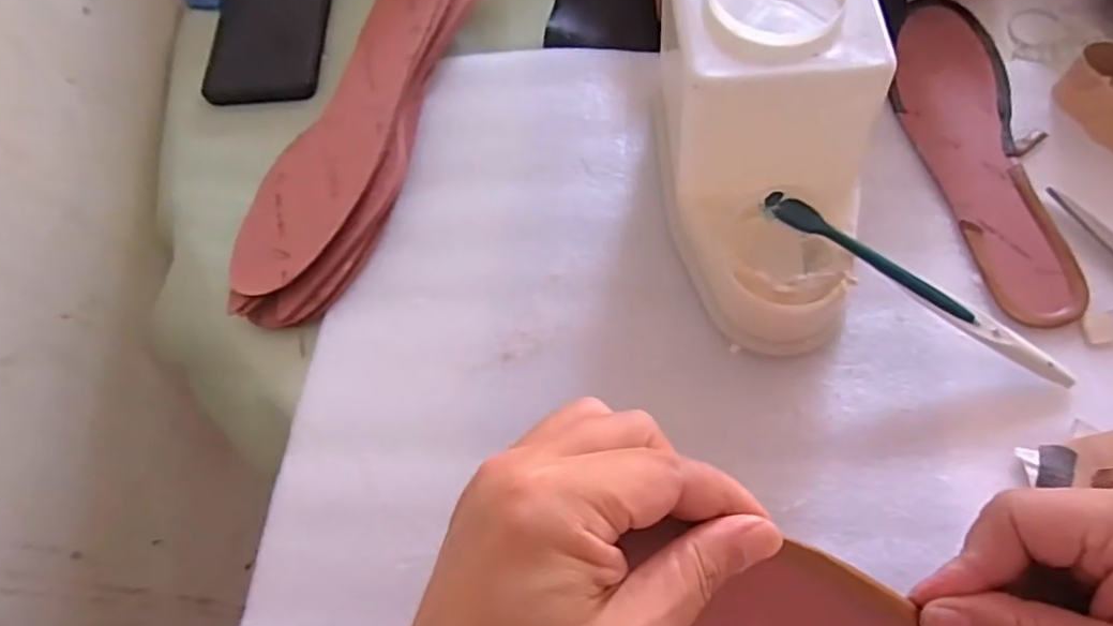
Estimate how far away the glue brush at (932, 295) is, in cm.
35.8
